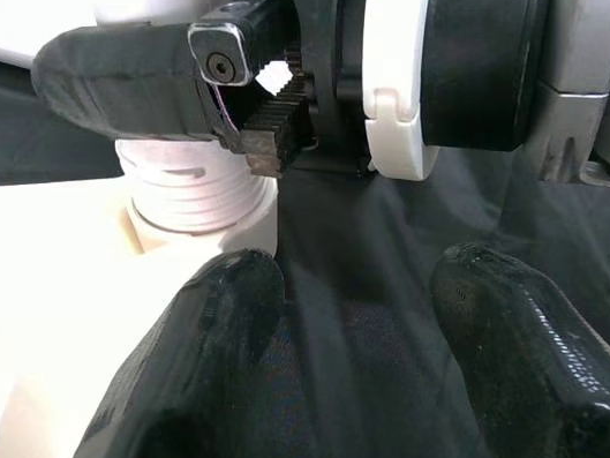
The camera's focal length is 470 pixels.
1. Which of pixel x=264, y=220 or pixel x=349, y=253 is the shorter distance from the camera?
Pixel x=264, y=220 is the nearer one.
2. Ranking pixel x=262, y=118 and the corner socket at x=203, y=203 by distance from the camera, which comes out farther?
I think the corner socket at x=203, y=203.
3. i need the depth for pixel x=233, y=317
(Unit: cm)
That's 7.0 centimetres.
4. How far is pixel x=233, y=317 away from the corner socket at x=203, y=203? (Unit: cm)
Looks like 7.7 centimetres.
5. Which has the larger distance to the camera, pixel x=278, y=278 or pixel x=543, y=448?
It's pixel x=278, y=278.
